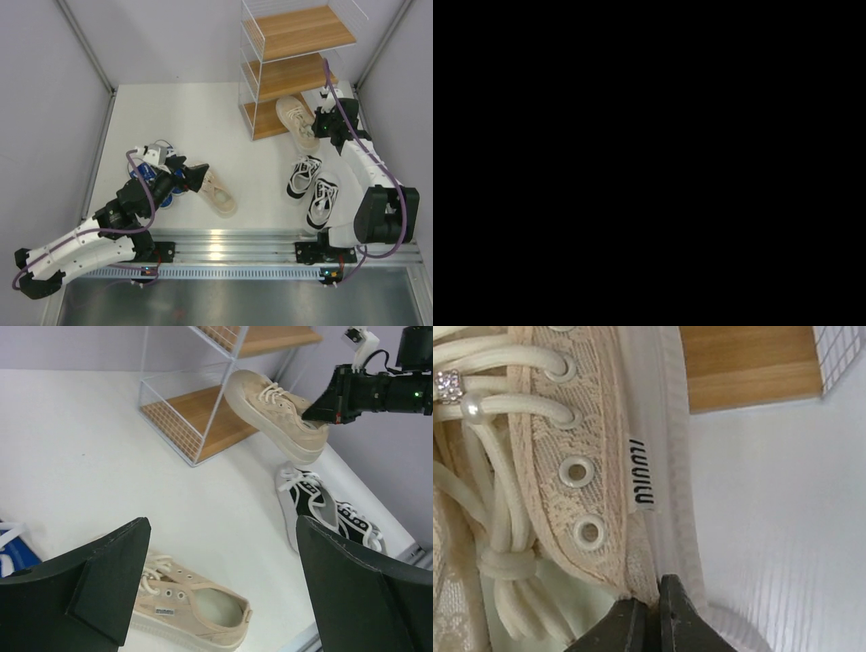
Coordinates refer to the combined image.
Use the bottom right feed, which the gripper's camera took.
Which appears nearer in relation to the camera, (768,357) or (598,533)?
(598,533)

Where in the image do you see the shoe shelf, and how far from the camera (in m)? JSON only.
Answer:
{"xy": [747, 326], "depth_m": 0.293}

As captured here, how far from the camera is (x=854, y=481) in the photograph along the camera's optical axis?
287 mm

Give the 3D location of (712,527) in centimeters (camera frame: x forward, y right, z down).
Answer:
(29.0, 3.8, 2.4)

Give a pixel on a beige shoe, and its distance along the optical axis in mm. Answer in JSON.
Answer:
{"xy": [520, 444], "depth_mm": 128}

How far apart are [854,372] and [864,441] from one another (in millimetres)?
43

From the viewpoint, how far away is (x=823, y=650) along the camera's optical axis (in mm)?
275

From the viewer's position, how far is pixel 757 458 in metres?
0.293

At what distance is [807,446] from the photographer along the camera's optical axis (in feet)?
0.957

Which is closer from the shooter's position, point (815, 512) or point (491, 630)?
point (491, 630)

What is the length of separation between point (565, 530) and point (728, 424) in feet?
0.637

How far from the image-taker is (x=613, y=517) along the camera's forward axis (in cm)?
12.3

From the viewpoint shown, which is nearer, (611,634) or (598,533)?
(611,634)

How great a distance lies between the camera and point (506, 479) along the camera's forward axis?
13.1 cm

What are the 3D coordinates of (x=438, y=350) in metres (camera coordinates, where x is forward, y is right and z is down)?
(0.135, -0.057, -0.037)

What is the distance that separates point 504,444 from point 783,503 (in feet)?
0.648

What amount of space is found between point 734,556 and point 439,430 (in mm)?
193

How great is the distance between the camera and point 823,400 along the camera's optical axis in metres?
0.294

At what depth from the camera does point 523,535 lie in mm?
132
